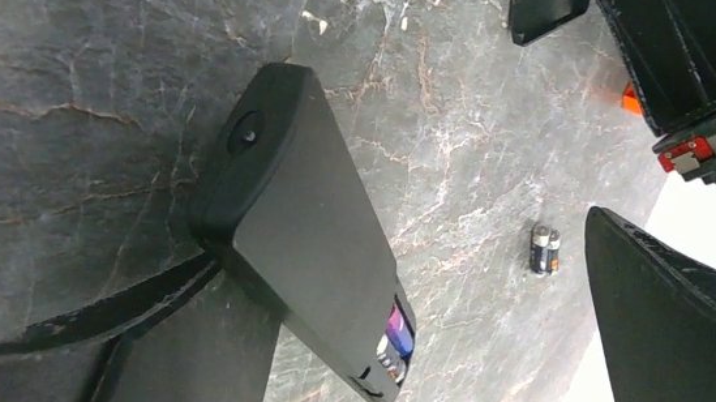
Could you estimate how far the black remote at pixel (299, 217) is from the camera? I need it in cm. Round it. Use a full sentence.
The range from the camera to the black remote at pixel (299, 217) is 11 cm.
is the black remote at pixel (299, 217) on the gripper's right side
No.
